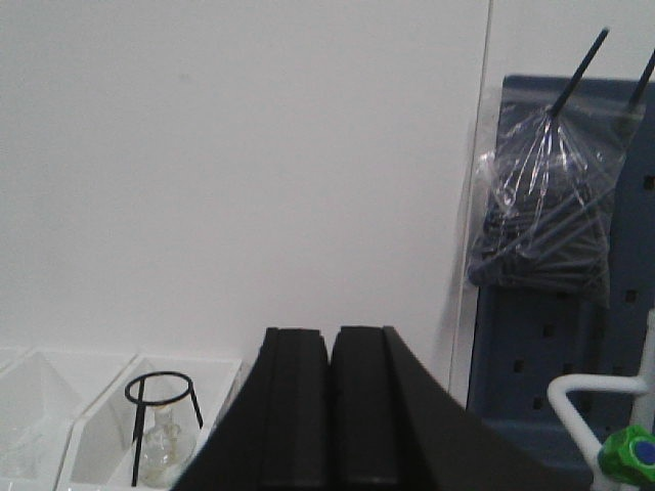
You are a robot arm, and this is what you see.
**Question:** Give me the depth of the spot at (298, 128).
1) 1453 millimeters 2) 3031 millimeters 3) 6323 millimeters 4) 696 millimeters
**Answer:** 4

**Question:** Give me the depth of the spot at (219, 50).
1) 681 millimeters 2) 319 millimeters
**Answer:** 1

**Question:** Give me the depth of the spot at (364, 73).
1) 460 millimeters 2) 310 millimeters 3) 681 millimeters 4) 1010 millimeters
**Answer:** 3

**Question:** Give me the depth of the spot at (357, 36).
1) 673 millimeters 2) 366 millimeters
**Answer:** 1

